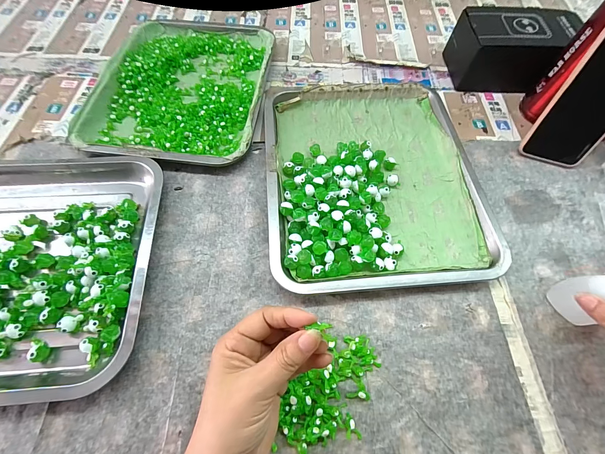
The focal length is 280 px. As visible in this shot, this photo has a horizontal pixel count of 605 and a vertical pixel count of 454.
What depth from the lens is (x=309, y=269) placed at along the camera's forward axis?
0.984ft

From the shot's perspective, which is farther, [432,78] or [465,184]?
[432,78]

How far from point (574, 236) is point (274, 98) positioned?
16.74 inches

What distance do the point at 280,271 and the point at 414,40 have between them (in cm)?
50.3

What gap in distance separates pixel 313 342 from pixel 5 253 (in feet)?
1.122

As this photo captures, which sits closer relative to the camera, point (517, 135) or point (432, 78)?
point (517, 135)

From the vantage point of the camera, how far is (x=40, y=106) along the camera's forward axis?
417mm

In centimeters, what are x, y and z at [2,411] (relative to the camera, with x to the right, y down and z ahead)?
(-26.3, 16.2, 24.6)

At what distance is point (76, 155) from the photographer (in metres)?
0.375

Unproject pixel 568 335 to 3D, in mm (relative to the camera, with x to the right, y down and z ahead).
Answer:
(273, 111, 287)

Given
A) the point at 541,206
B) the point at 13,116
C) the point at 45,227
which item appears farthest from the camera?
the point at 13,116

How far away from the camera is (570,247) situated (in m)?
0.332

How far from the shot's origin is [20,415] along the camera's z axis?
244mm

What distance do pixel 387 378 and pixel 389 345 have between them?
0.029m

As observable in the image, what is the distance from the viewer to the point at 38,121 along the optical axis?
402mm

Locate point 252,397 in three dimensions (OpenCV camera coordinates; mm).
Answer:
(-31, 105, 173)

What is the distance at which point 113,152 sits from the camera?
35.7cm

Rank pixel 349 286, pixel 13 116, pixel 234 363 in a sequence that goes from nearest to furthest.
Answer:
pixel 234 363 → pixel 349 286 → pixel 13 116

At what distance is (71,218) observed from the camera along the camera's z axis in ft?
1.061

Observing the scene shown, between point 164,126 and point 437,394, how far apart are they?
452mm

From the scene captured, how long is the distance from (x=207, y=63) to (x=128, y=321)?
411 millimetres

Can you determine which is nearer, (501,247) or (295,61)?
(501,247)

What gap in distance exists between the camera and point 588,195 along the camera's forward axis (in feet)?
1.187
